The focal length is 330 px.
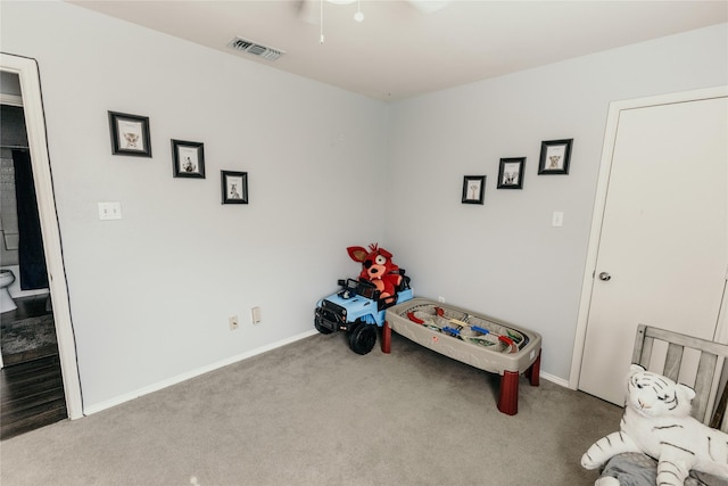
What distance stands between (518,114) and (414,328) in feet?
6.13

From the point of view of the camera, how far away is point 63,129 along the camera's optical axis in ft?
5.96

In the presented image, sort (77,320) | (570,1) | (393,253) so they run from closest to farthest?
(570,1) → (77,320) → (393,253)

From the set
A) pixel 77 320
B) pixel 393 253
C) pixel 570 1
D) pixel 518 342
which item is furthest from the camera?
pixel 393 253

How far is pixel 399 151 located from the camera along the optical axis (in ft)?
11.2

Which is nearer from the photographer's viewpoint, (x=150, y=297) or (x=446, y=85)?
(x=150, y=297)

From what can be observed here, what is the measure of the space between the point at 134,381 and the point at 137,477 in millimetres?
779

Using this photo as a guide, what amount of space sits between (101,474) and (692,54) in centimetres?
389

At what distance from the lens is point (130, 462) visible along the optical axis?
5.61ft

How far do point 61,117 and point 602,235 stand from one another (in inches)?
133

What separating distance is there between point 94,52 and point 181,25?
1.65ft

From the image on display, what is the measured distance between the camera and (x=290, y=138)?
9.16 ft

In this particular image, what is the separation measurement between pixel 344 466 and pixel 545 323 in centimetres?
181

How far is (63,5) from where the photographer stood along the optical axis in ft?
5.74

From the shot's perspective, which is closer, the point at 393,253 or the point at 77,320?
the point at 77,320

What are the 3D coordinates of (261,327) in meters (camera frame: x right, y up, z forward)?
(-0.90, -0.73, 2.84)

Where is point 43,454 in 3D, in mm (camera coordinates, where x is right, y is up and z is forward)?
(-1713, -1132, 1741)

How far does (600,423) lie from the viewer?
207 cm

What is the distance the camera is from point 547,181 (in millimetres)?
2426

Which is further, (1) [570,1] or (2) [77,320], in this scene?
(2) [77,320]

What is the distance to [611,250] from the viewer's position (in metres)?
2.19

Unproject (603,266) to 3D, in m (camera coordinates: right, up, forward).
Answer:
(1.65, -0.16, 2.24)

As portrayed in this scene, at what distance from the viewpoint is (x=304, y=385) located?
241 centimetres
